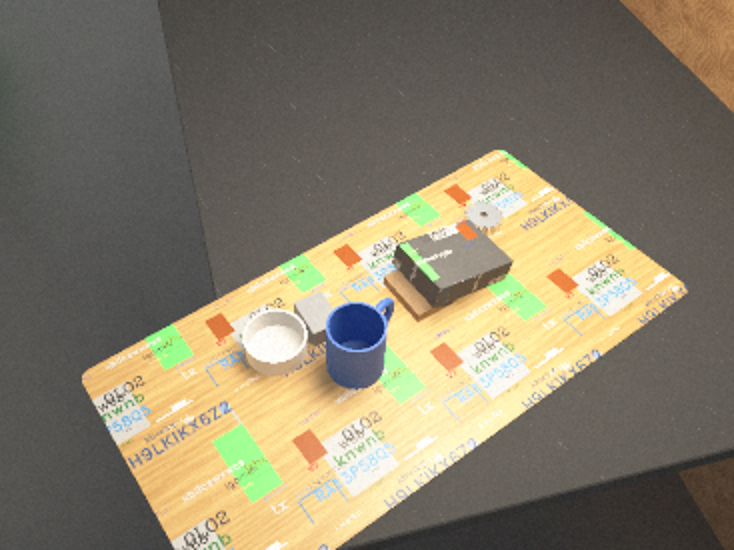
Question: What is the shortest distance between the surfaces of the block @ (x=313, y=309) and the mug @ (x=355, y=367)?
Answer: ~0.4 in

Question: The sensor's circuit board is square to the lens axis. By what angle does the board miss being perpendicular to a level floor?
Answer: ~51 degrees

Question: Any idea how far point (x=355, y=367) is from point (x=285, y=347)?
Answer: ~4.2 in

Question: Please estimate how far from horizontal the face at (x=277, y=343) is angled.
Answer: ~0 degrees

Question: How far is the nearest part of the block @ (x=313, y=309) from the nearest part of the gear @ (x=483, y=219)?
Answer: ~9.0 in

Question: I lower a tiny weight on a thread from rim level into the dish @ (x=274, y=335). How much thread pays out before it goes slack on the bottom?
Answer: ~1.1 in

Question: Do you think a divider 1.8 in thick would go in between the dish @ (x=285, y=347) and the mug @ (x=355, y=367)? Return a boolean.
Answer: false

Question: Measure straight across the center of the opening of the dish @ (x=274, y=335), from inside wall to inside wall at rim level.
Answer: ~2.7 in

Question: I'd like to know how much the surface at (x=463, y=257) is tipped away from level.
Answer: ~11 degrees

